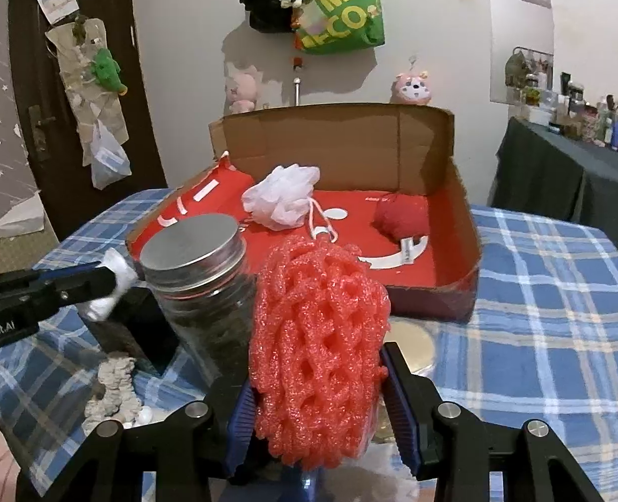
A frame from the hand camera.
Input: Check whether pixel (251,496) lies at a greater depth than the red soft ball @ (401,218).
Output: No
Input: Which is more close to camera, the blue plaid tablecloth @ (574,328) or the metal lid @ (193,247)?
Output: metal lid
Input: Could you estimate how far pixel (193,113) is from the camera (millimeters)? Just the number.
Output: 1468
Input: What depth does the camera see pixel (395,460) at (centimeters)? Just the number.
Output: 14.3
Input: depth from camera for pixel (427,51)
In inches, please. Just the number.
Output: 39.2
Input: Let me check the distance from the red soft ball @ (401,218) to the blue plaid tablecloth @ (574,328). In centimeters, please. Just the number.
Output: 22.5
